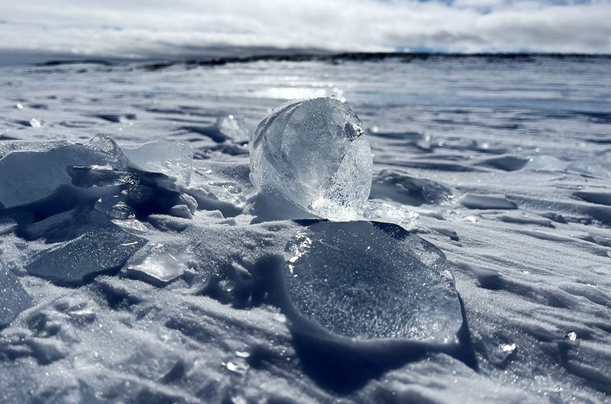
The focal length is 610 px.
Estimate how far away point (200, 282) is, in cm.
59.2
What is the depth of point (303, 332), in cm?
53.5
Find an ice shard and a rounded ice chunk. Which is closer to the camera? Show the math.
Ice shard: at (370, 284), depth ≈ 56.3 cm
Rounded ice chunk: at (313, 157), depth ≈ 70.8 cm
Compare the depths: 56.3 < 70.8
Answer: ice shard
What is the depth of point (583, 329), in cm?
56.9
